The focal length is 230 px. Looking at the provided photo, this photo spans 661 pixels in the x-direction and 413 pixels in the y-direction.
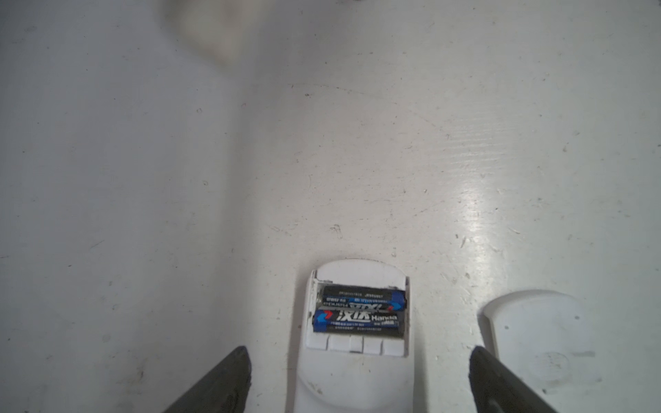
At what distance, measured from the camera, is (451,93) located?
0.157 meters

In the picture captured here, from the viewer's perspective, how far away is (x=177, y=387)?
0.124m

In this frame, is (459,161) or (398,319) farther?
(459,161)

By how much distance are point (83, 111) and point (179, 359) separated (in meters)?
0.180

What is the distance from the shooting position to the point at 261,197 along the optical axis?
5.74 inches

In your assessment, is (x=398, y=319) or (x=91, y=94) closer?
(x=398, y=319)

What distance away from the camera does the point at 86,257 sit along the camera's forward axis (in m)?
0.142

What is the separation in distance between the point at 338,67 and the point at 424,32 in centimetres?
6.7

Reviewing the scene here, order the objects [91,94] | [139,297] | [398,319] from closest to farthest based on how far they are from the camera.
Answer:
[398,319]
[139,297]
[91,94]

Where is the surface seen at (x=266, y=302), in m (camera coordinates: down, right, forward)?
(0.041, -0.050, 0.132)

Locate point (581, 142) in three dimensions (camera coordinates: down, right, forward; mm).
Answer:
(-50, 141, 145)

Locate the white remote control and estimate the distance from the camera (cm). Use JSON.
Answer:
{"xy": [354, 382], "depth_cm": 11.0}

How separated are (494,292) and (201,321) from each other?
16.5 cm

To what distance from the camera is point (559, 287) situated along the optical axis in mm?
127

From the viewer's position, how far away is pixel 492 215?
0.137m

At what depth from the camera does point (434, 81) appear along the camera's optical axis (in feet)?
0.522

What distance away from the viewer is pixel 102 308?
135mm

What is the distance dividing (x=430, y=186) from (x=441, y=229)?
0.083 feet
